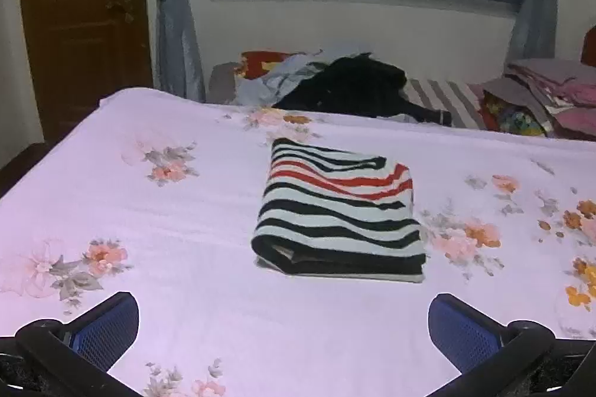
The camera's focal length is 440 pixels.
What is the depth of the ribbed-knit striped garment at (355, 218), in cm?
57.3
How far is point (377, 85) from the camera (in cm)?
162.5
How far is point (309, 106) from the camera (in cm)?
155.4
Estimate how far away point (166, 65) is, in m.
2.139
